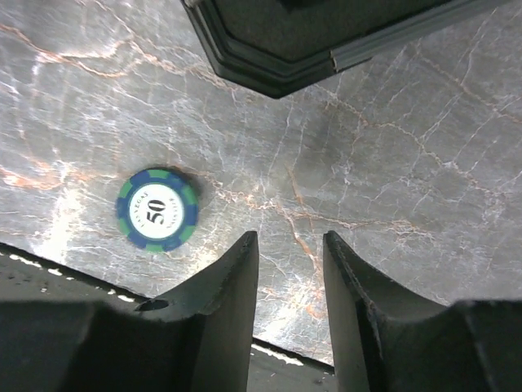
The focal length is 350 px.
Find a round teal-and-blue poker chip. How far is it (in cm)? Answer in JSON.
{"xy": [157, 200], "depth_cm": 17.0}
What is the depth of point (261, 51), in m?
0.083
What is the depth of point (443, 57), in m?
0.146
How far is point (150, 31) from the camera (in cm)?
13.8
